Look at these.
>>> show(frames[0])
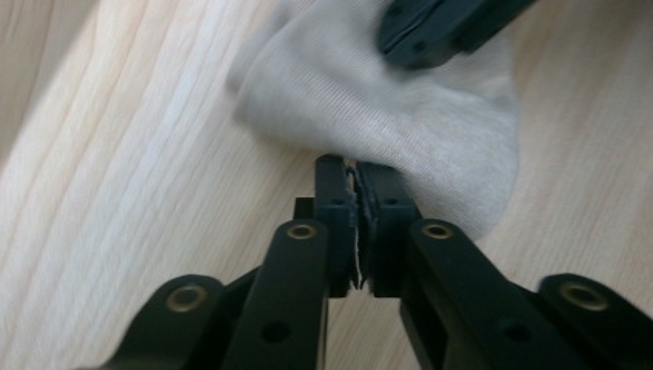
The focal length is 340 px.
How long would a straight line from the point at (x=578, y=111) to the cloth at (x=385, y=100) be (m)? 0.096
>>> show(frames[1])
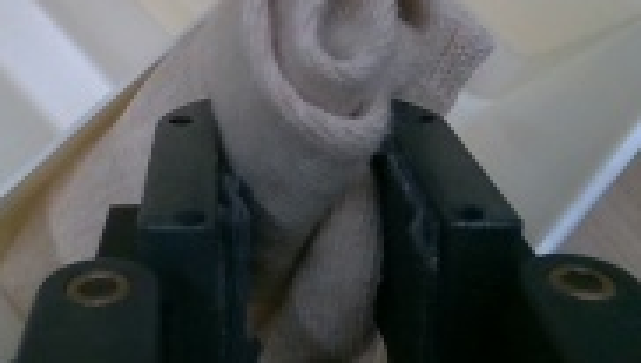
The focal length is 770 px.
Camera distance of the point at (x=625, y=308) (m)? 0.068
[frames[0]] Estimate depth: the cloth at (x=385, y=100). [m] 0.085
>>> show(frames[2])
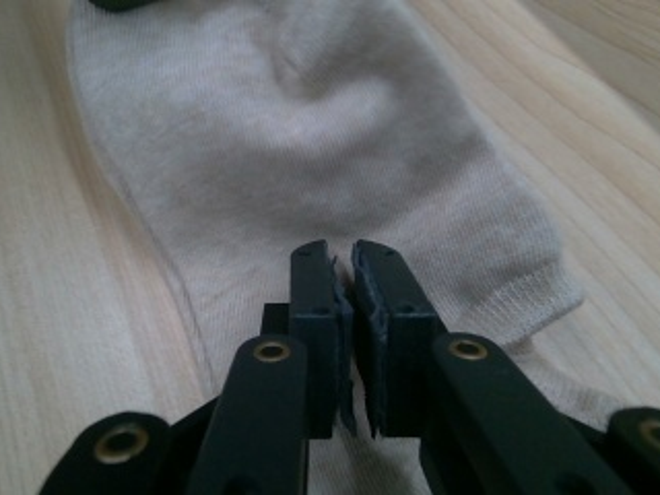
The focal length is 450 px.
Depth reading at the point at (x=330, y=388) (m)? 0.068
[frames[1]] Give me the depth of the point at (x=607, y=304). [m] 0.068
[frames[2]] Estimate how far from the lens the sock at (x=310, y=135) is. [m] 0.113
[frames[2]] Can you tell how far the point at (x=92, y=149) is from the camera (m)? 0.130
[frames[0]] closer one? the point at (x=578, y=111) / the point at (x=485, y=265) point at (x=485, y=265)
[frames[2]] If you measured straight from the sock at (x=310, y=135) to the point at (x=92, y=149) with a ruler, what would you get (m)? 0.069
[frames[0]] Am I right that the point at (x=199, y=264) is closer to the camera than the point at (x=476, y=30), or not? No
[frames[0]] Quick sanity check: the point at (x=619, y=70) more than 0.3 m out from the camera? No
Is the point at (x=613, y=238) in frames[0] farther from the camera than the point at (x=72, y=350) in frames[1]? Yes
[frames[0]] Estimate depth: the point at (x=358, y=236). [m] 0.086
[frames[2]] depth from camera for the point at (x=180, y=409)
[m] 0.103
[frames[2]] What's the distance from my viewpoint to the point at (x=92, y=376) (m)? 0.107
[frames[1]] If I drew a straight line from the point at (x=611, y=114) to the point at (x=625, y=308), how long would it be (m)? 0.067
